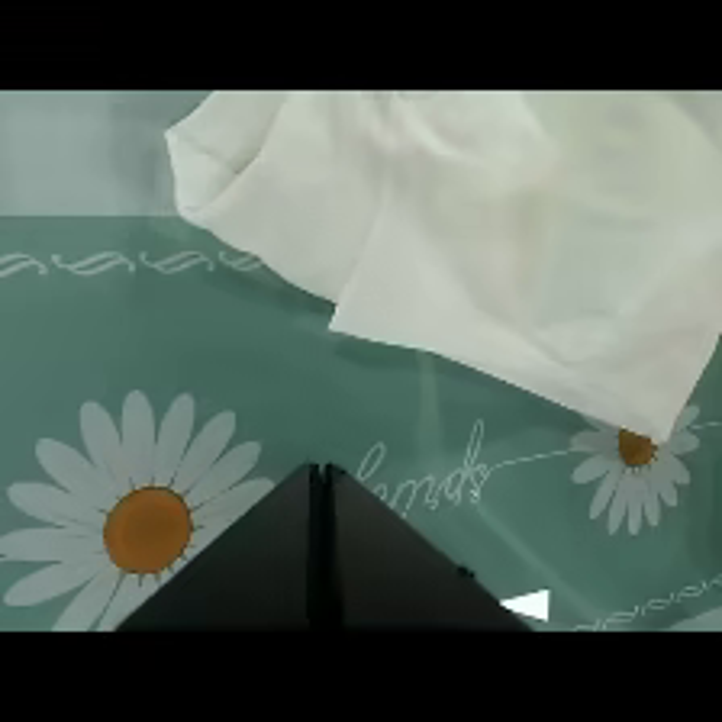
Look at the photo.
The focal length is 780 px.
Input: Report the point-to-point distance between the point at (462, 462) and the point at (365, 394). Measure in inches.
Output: 2.9
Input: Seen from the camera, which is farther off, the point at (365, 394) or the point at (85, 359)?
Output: point at (365, 394)
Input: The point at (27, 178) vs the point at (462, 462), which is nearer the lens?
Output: point at (27, 178)
